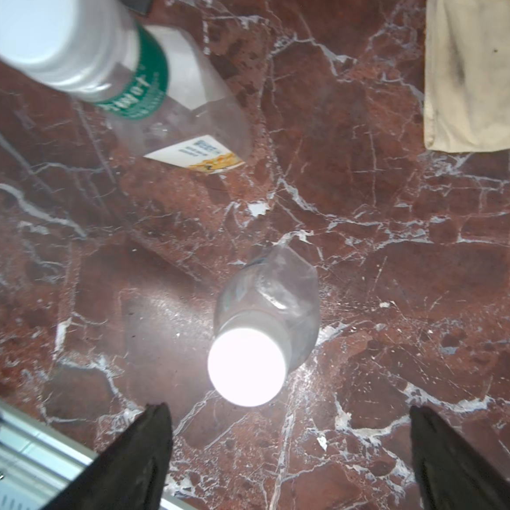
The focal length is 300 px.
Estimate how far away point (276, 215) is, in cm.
30.0
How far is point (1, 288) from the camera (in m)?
0.344
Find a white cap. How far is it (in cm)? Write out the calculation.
Pixel: (251, 351)
Edges: (214, 341), (286, 377)
Span in the image = √((286 - 214)² + (377 - 341)²) = 80 px
True span ≈ 3.8 cm
Distance = focal length · true span / span in the image = 300 · 3.8 / 80 = 14.2 cm
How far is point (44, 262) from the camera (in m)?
0.334
